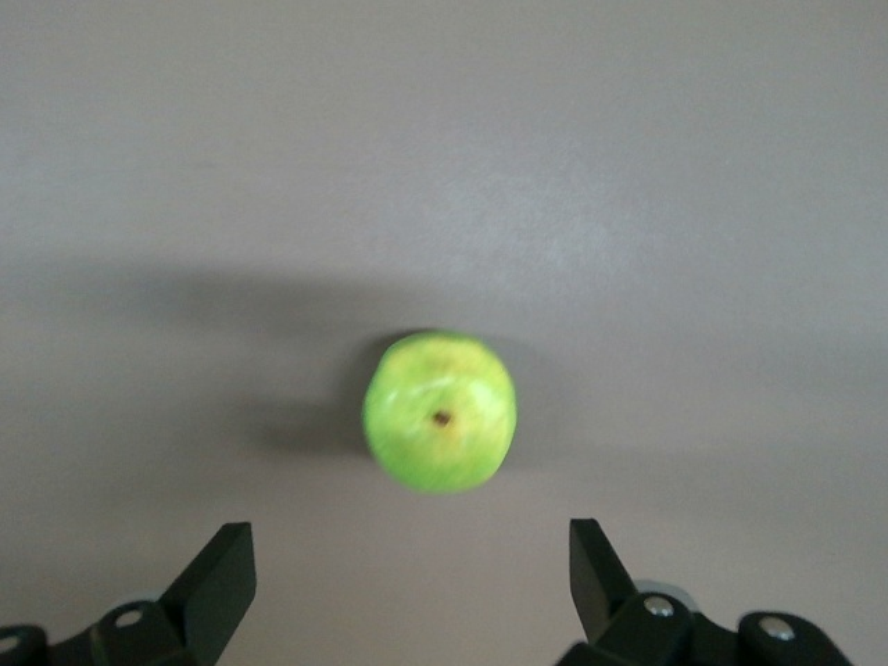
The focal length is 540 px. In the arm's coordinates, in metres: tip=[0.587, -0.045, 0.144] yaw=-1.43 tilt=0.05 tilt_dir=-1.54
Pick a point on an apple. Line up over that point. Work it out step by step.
Apple: at (439, 401)
Spot straight below the gripper: (412, 445)
Gap right in the picture: about 0.013 m
Gap up in the picture: about 0.019 m
Picture right, in the arm's axes = (cos(yaw), sin(yaw)) = (cos(-1.43), sin(-1.43)) = (0.140, -0.990)
Picture up, in the arm's axes = (-sin(yaw), cos(yaw)) = (0.990, 0.140)
Move = gap right * picture right + gap up * picture up = 0.013 * (0.140, -0.990) + 0.019 * (0.990, 0.140) = (0.021, -0.010) m
New position = tip + move = (0.587, -0.045) + (0.021, -0.010) = (0.608, -0.055) m
Distance to move = sqrt(0.021^2 + (-0.010)^2) = 0.023 m
Lined up before the move (within 0.02 m)? 0.023 >= 0.02, so no
